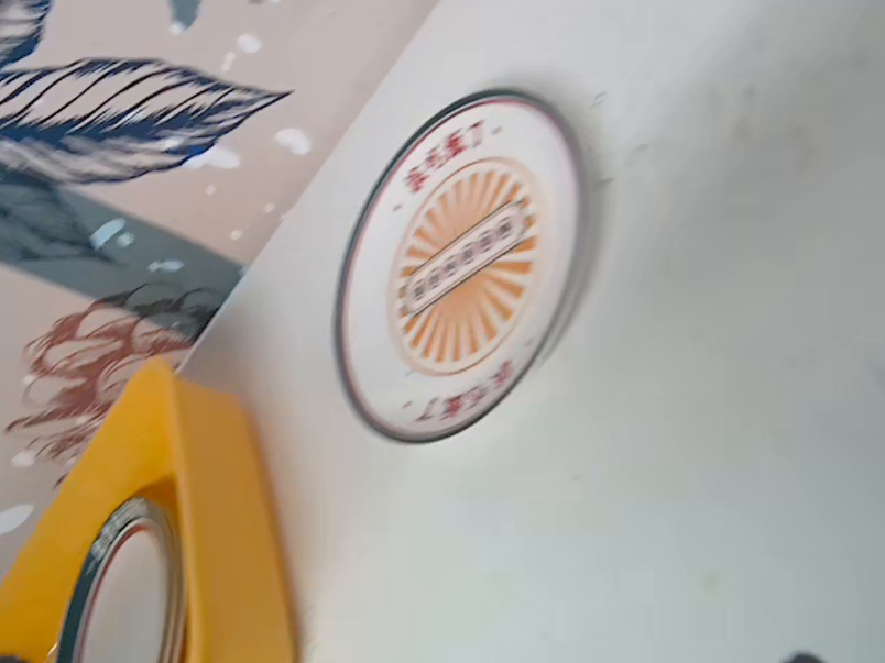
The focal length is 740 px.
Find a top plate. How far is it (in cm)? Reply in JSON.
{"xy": [469, 228], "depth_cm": 39.6}
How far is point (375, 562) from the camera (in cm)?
37.4
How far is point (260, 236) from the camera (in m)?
0.60
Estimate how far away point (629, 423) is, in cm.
29.1
